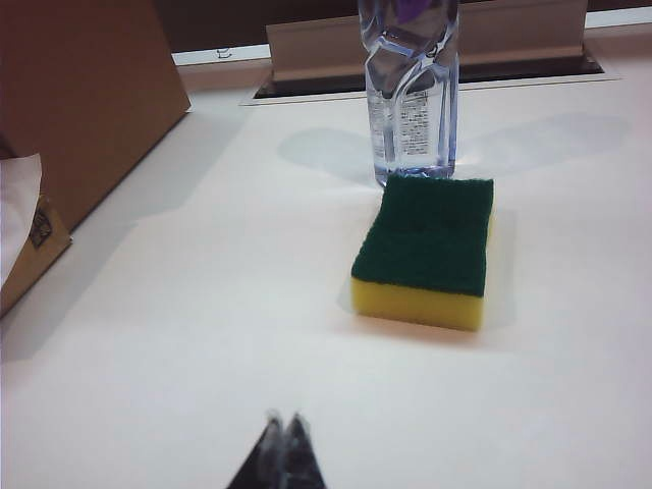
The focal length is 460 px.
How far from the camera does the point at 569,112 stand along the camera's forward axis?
0.41m

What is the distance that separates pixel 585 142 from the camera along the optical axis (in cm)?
36.9

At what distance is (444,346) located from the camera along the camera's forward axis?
0.24 metres

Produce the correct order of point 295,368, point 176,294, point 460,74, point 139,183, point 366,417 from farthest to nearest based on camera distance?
point 460,74, point 139,183, point 176,294, point 295,368, point 366,417

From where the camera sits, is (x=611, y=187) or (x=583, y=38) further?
(x=583, y=38)

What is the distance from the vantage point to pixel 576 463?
0.18 meters

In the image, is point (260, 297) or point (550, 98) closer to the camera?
point (260, 297)

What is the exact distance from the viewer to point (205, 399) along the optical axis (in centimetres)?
23.2

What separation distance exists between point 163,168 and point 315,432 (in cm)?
31.2

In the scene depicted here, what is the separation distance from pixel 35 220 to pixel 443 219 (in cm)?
27.4

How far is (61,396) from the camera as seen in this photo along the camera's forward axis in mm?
247

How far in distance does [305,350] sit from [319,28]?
0.45 m

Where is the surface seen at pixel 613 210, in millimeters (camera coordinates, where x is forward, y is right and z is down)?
(300, 182, -21)

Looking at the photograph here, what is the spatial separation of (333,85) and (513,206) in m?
0.30

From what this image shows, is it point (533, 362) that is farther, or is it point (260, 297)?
point (260, 297)

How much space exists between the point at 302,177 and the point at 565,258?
0.21 meters

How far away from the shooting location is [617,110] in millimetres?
399

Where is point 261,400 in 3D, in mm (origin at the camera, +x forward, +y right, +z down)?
(227, -35, 77)

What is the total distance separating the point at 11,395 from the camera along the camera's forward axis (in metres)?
0.25

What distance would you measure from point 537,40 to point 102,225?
0.49 metres

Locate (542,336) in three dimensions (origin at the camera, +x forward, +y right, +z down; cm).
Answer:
(23.4, 10.6, 4.7)

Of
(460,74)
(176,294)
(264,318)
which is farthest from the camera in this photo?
(460,74)

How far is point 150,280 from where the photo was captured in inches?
12.26
